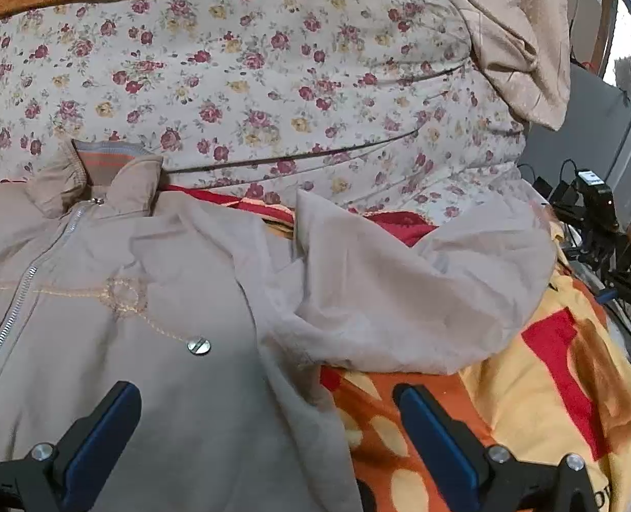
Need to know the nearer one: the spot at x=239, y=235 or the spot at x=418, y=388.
Pretty sure it's the spot at x=418, y=388.
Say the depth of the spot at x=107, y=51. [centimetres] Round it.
Around 30 centimeters.
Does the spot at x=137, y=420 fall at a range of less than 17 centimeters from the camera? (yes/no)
Yes
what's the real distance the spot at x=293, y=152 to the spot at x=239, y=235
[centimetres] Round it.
About 18 centimeters, straight-line.
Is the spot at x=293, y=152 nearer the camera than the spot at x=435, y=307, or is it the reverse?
Should be the spot at x=435, y=307.
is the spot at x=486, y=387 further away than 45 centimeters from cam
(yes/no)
No
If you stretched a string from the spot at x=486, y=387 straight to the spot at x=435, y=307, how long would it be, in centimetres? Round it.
Straight line: 10 centimeters.
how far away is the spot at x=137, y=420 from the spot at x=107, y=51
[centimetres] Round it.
My estimate is 48 centimeters.
